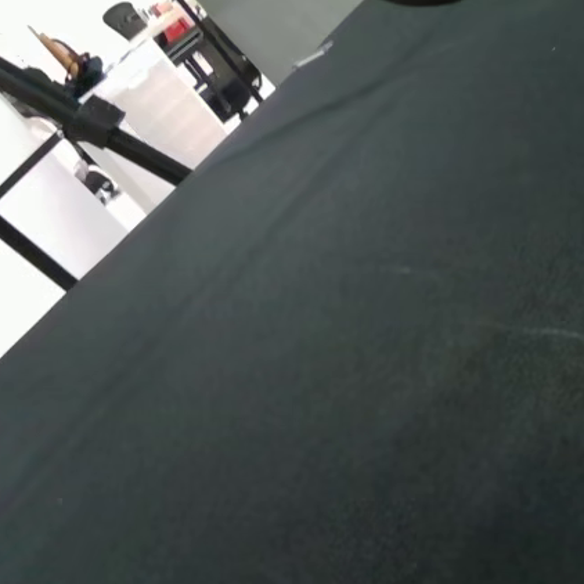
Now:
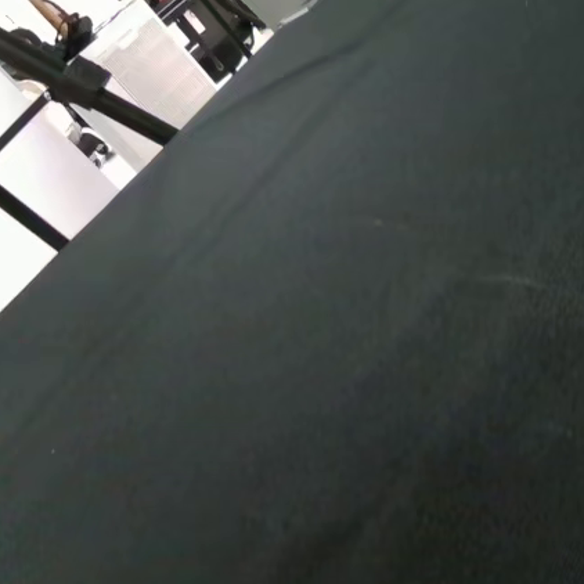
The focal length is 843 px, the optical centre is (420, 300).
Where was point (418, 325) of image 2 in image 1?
[455, 378]
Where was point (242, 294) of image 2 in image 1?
[262, 339]
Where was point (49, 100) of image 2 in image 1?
[61, 138]
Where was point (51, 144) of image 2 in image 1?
[60, 182]
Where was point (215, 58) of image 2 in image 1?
[223, 99]
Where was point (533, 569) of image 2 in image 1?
out of view
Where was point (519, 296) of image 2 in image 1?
[566, 350]
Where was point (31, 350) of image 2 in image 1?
[37, 393]
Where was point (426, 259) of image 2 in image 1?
[461, 308]
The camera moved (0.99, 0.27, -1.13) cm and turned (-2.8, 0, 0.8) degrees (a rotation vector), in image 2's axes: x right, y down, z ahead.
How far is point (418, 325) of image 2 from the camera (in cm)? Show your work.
In image 1: (455, 378)
Lens distortion: small
With the camera's turn undone = (455, 378) rotated by (2.8, 0, -0.8) degrees = (456, 336)
Shift in x = 456 - 418 = 38 px
Pixels from centre = 456 - 420 = 36 px
Depth = (focal length * move right - pixels from centre * move ahead) / shift = (843 * 0.99 - 36 * (-1.13)) / 38 = (834.57 - (-40.68)) / 38 = 875.25 / 38 = 23.0 cm
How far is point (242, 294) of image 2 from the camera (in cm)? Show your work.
In image 1: (262, 339)
Lens distortion: small
With the camera's turn undone = (262, 339) rotated by (2.8, 0, -0.8) degrees = (262, 300)
Shift in x = 262 - 242 = 20 px
Pixels from centre = 262 - 420 = -158 px
Depth = (focal length * move right - pixels from centre * move ahead) / shift = (843 * 0.99 - (-158) * (-1.13)) / 20 = (834.57 - 178.54) / 20 = 656.03 / 20 = 32.8 cm
